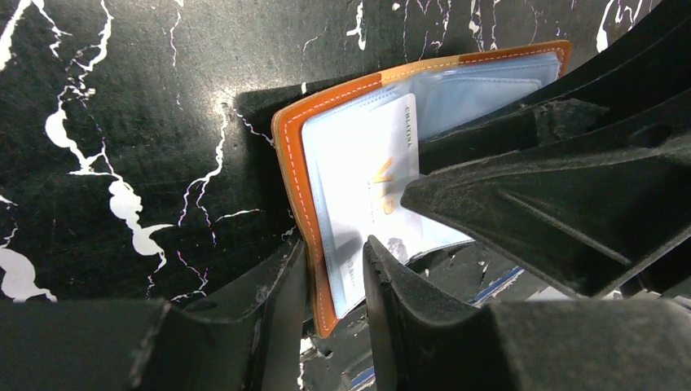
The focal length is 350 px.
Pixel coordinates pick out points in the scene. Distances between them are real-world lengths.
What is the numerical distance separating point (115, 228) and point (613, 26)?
32.6cm

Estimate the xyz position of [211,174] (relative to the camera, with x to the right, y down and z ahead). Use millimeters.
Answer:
(-44, -8, 121)

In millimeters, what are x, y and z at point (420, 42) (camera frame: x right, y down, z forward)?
(35, -67, 151)

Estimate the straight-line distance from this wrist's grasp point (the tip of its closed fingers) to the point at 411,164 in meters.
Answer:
0.05

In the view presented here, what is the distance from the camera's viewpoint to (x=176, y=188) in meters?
0.12

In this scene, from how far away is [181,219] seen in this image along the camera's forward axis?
0.12m

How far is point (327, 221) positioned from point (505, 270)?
0.23 meters

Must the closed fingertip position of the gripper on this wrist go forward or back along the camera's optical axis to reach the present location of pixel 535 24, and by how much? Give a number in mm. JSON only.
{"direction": "forward", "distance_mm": 44}

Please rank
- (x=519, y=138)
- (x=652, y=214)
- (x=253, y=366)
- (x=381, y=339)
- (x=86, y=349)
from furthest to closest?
1. (x=519, y=138)
2. (x=652, y=214)
3. (x=381, y=339)
4. (x=253, y=366)
5. (x=86, y=349)

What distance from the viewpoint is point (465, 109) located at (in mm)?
159

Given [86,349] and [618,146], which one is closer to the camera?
[86,349]

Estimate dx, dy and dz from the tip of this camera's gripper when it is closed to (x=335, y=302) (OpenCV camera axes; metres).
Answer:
(0.001, 0.028, 0.005)

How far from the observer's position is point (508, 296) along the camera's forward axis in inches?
12.93

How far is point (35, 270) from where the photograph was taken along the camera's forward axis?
10.1cm

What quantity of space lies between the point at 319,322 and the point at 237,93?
101 millimetres

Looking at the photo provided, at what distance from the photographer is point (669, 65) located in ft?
0.39

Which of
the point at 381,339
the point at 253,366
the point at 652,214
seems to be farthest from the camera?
the point at 652,214

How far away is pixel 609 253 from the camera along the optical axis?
11.9 centimetres

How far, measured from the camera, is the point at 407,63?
0.15m

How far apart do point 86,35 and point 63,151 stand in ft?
0.10

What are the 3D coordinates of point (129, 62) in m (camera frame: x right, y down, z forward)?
(-0.058, -0.038, 0.096)

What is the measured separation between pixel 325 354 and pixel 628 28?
12.51 inches

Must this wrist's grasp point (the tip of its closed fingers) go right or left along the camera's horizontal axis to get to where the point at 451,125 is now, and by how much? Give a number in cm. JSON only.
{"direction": "right", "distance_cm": 5.4}

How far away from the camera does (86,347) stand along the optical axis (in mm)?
31

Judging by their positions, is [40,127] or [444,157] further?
[444,157]

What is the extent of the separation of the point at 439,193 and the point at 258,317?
0.09 meters

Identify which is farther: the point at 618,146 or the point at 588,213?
the point at 588,213
